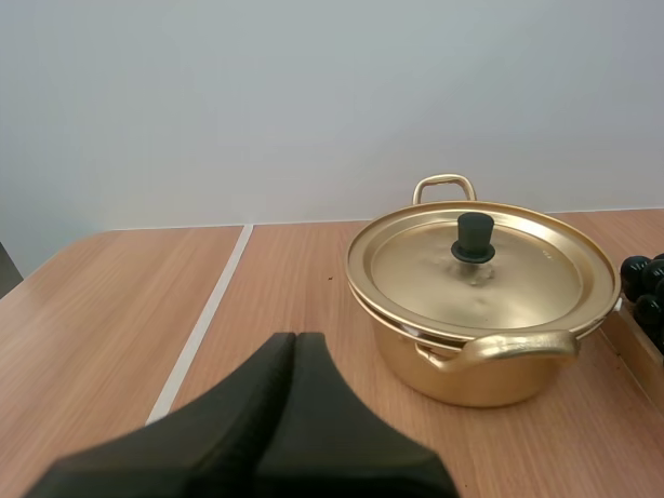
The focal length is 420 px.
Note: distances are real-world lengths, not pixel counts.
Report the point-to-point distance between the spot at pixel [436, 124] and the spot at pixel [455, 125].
2.0 centimetres
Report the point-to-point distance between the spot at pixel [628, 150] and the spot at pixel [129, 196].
56.1 centimetres
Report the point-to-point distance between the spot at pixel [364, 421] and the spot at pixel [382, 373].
23.5 centimetres
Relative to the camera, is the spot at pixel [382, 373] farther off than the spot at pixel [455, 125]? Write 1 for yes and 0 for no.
0
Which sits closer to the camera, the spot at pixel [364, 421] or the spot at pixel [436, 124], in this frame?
the spot at pixel [364, 421]
